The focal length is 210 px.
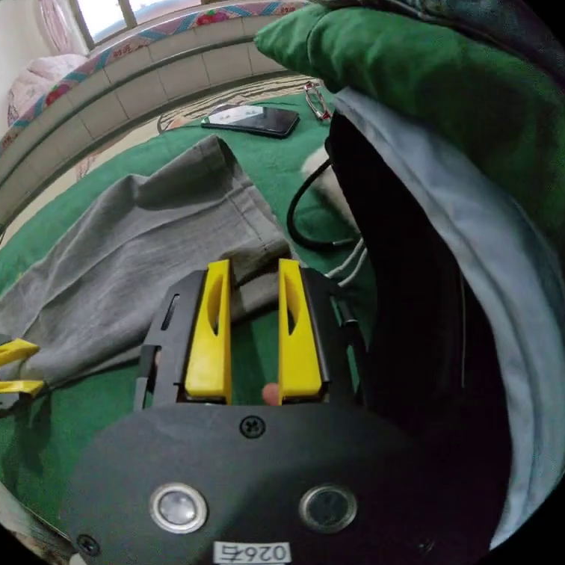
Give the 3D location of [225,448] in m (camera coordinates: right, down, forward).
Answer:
(-0.013, 0.041, 0.042)

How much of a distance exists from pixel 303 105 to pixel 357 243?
29.4 cm

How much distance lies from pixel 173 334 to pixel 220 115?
0.36 m

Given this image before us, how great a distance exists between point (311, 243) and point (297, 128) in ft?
0.69

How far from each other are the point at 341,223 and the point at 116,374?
24.2 cm

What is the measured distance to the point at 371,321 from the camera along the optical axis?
0.15m

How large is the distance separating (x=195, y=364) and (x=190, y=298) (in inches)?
1.26

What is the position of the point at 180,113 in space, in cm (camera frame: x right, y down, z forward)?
(-22.8, -38.8, 34.9)

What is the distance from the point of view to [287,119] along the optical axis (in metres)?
0.26

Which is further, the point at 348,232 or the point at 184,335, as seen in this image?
the point at 348,232

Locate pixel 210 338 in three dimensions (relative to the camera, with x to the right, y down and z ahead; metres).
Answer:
(-0.027, 0.021, 0.074)

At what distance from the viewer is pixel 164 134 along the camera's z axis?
0.28 metres

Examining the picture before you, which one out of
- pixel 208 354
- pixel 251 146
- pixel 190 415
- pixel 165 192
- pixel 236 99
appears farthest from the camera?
pixel 236 99

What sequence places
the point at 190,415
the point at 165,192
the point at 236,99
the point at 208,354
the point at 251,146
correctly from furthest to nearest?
1. the point at 236,99
2. the point at 251,146
3. the point at 165,192
4. the point at 208,354
5. the point at 190,415

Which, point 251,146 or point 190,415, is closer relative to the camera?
point 190,415

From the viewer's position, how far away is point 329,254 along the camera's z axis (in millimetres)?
175

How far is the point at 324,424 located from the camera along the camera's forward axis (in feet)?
0.16

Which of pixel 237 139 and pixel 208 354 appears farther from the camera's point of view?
pixel 237 139

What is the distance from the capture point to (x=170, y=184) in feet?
0.53

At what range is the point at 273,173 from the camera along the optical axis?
21.7 cm

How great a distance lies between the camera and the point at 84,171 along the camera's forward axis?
315mm

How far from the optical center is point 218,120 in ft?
0.86

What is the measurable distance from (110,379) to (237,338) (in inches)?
4.87
